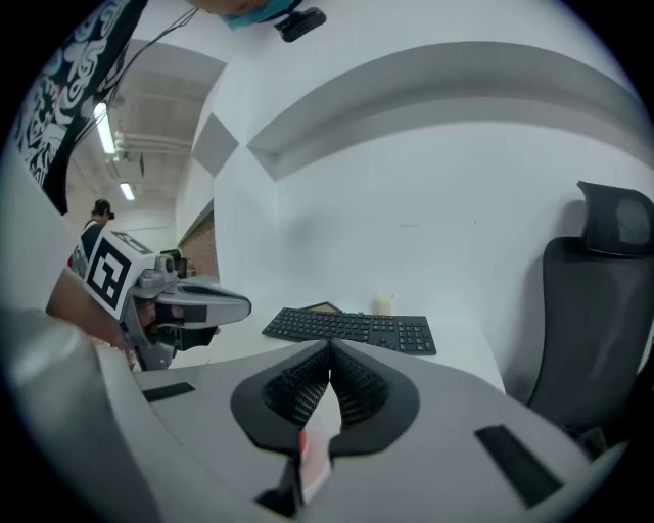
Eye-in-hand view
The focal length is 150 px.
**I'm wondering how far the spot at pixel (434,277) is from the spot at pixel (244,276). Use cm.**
I get 72.2 centimetres.

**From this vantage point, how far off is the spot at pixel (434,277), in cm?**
About 39.4 centimetres.

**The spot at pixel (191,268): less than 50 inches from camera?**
no

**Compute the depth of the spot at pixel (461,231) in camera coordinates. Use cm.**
Estimated at 33.5 centimetres.

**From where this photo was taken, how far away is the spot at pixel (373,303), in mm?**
493 millimetres.

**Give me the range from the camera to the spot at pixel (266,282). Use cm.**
Estimated at 72.6 centimetres.

